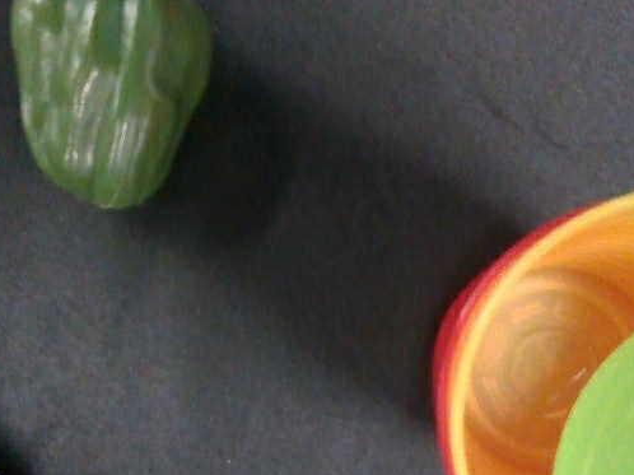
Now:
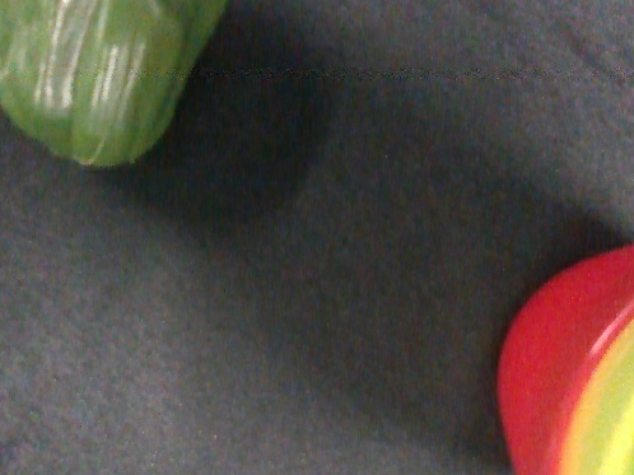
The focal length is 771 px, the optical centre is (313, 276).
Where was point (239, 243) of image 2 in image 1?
[226, 264]
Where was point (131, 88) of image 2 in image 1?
[138, 152]
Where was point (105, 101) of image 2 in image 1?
[118, 163]
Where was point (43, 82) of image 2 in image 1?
[71, 149]
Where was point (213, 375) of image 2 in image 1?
[208, 368]
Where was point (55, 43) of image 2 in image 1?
[79, 121]
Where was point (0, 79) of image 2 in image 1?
[37, 146]
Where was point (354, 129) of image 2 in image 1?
[314, 171]
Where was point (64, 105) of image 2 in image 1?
[87, 166]
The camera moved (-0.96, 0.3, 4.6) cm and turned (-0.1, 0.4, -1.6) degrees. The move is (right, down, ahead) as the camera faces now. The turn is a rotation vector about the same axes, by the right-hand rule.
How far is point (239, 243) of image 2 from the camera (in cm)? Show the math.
Same point in image 1: (226, 264)
Lens distortion: small
Corrected for the turn = (226, 264) rotated by (0.1, -0.4, 1.6) degrees = (221, 260)
Shift in x = 221 - 239 = -18 px
Pixels from centre = 221 - 313 = -92 px
Depth = (focal length * move right - pixels from centre * move ahead) / shift = (771 * (-0.96) - (-92) * 4.6) / (-18) = (-740.16 - (-423.2)) / (-18) = -316.96 / (-18) = 17.6 cm
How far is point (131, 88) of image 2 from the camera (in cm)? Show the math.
Same point in image 1: (138, 152)
Lens distortion: small
Corrected for the turn = (138, 152) rotated by (0.1, -0.4, 1.6) degrees = (136, 145)
Shift in y = 145 - 88 = 57 px
Pixels from centre = 145 - 276 = -131 px
Depth = (focal length * move down - pixels from centre * move ahead) / shift = (771 * 0.3 - (-131) * 4.6) / 57 = (231.3 - (-602.6)) / 57 = 833.9 / 57 = 14.6 cm
